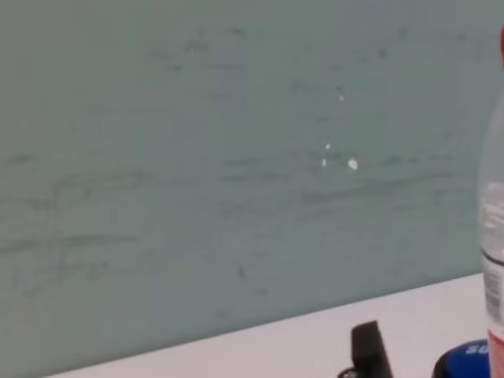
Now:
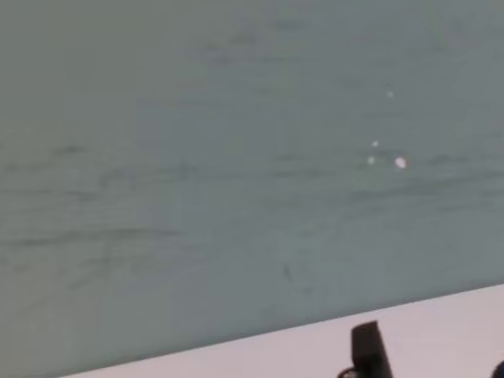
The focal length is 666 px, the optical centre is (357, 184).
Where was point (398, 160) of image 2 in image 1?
[351, 162]
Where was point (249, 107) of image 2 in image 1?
[201, 111]
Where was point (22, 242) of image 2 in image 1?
out of view
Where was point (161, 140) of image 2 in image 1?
[112, 145]
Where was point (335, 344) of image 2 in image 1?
[288, 342]
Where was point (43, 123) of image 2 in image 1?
out of view
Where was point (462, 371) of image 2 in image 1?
[409, 365]
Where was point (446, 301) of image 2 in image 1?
[397, 299]
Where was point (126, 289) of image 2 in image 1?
[78, 293]
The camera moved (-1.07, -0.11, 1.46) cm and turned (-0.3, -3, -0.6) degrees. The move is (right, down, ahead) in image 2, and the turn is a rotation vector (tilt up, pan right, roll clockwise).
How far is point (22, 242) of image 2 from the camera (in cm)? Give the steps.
Match in image 1: out of view, so can't triangulate
Estimated depth ≈ 46.6 cm
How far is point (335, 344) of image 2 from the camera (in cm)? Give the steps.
Match in image 1: (288, 342)
Lens distortion: small
Without the rotation = (288, 342) rotated by (0.3, 3, 0.6) degrees = (322, 337)
Parallax in x = 322 - 335 = -13 px
Pixels from centre = 322 - 357 = -35 px
Depth = (focal length · move right - pixels from centre · move ahead) / parallax = (666 · (-1.07) - (-35) · 1.46) / (-13) = (-712.62 - (-51.1)) / (-13) = -661.52 / (-13) = 50.9 cm
